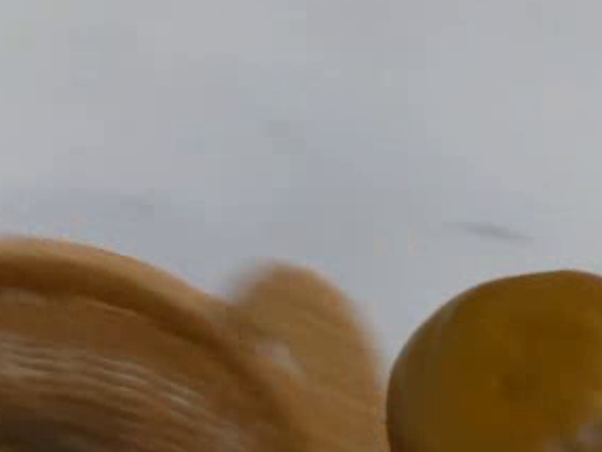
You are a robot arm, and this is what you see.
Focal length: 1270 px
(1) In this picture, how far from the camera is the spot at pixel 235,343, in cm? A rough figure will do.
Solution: 39 centimeters
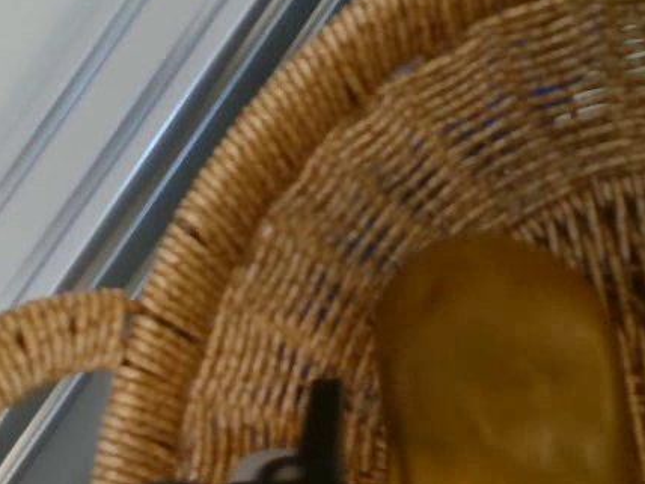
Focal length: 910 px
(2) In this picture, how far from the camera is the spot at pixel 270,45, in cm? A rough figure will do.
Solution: 33 centimeters
